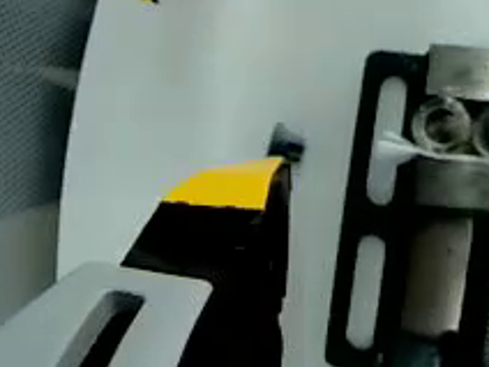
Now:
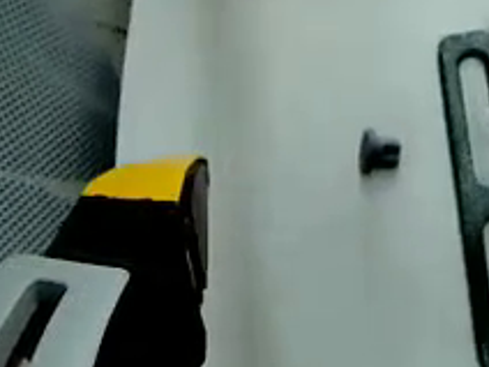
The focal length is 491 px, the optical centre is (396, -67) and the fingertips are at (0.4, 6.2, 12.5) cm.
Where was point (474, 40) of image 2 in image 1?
[404, 61]
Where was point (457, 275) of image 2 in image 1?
[327, 272]
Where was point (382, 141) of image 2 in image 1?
[289, 138]
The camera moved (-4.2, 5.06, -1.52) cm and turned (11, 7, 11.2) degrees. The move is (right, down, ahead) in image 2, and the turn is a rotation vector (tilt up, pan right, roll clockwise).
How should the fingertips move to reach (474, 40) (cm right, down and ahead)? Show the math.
In image 1: (404, 61)
Lens distortion: small
Without the rotation = (404, 61) rotated by (-11, -7, -11.2) degrees = (379, 170)
Disparity in y = 170 - 40 = 130 px
Pixels from centre = 170 - (-67) = 237 px
Depth = (focal length · move down - pixels from centre · move ahead) / disparity = (491 · 5.06 - 237 · (-1.52)) / 130 = (2484.46 - (-360.24)) / 130 = 2844.7 / 130 = 21.9 cm
Right of the camera = (x - centre x) · depth / focal length = (474 - 396) · 21.9 / 491 = 3.5 cm
Down from the camera = (y - centre y) · depth / focal length = (40 - (-67)) · 21.9 / 491 = 4.8 cm
Offset = (right, down, depth) - fingertips = (3.5, 4.8, 21.9) - (0.4, 6.2, 12.5) = (3.1, -1.4, 9.4) cm
Between the fingers? no
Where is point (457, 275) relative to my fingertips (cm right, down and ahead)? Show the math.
In image 1: (327, 272)
Lens distortion: too large to triangulate
Estimated depth ≈ 15.9 cm
Right of the camera ≈ 2.4 cm
Down from the camera ≈ 13.5 cm
Offset = (right, down, depth) - fingertips = (2.4, 13.5, 15.9) - (0.4, 6.2, 12.5) = (2.0, 7.3, 3.4) cm
Between the fingers? no
